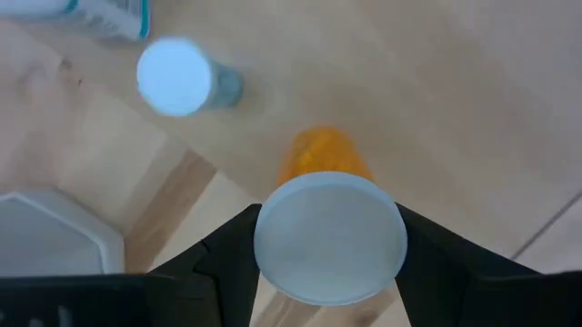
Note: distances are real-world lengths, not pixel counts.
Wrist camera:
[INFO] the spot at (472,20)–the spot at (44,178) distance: 30.4cm
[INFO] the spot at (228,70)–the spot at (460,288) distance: 13.3cm
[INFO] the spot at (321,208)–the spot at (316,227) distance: 0.6cm
